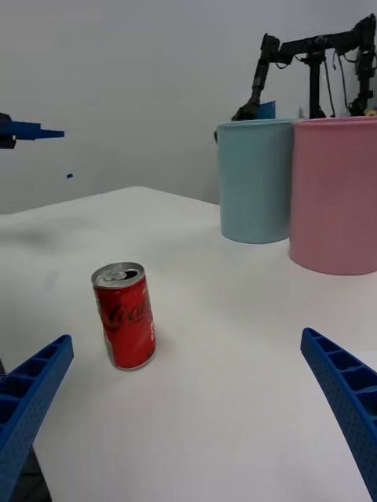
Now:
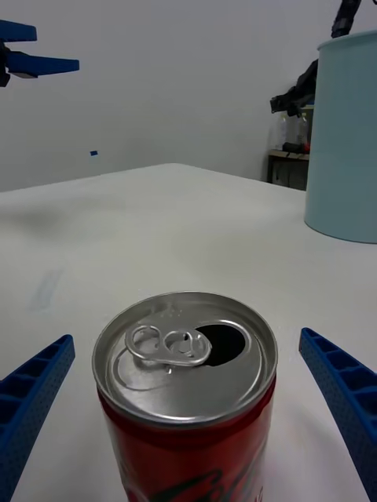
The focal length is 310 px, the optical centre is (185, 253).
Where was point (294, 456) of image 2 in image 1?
[175, 335]
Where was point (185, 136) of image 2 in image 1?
[150, 157]
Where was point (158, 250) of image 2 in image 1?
[121, 254]
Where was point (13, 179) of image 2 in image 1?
out of view
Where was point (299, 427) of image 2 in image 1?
[181, 326]
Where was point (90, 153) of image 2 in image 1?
[67, 176]
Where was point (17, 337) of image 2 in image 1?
[41, 304]
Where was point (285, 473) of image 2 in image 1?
[170, 339]
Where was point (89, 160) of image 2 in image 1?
[66, 182]
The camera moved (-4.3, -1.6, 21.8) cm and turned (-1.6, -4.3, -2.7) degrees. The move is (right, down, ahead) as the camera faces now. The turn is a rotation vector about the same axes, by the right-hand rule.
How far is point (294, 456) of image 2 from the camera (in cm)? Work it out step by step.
In image 1: (175, 335)
Lens distortion: too large to triangulate
Estimated depth ≈ 15.5 cm
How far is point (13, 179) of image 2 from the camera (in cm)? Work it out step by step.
In image 1: out of view, so can't triangulate
Estimated depth ≈ 116.5 cm
